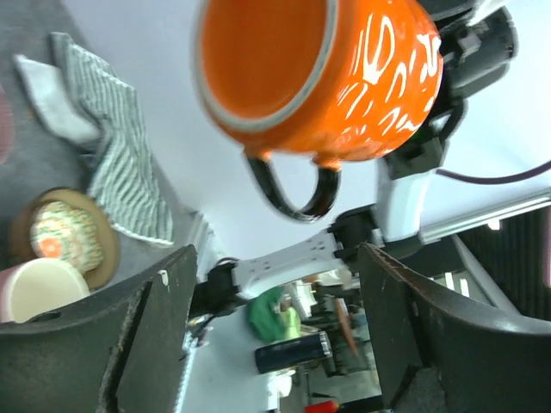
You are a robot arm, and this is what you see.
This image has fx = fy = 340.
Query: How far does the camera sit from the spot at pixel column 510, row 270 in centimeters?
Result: 375.5 cm
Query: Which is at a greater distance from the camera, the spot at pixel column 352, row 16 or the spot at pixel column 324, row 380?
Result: the spot at pixel column 324, row 380
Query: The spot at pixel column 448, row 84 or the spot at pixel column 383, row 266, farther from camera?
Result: the spot at pixel column 448, row 84
